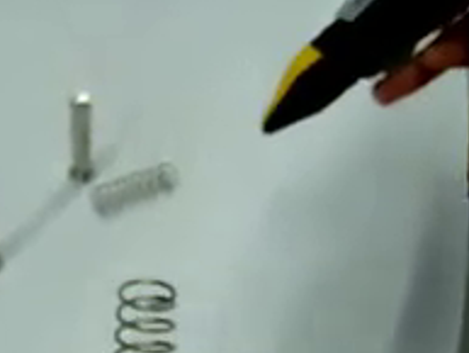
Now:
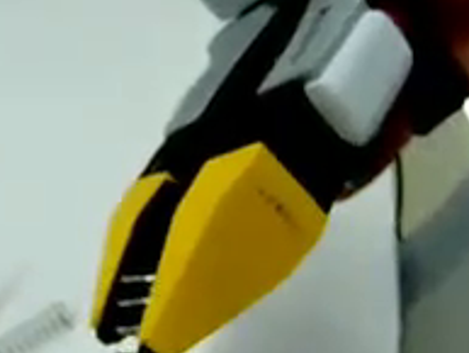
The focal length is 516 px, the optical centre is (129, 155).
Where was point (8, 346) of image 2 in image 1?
[110, 199]
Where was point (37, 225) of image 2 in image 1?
[145, 105]
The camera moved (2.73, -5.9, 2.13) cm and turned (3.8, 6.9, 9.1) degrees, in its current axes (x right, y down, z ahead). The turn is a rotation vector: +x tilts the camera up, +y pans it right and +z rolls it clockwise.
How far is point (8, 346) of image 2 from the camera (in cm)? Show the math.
Match in image 1: (110, 199)
Lens distortion: too large to triangulate
Depth by eye ≈ 27.1 cm
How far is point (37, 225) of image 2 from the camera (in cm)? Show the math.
Match in image 1: (145, 105)
Lens distortion: small
Corrected for the turn = (145, 105) rotated by (-3.8, -6.9, -9.1) degrees = (78, 142)
Shift in y = 142 - 225 = -83 px
Pixels from centre = 142 - 155 = -13 px
Depth = (focal length * move down - pixels from centre * move ahead) / shift = (516 * (-5.9) - (-13) * 2.13) / (-83) = (-3044.4 - (-27.69)) / (-83) = -3016.71 / (-83) = 36.3 cm
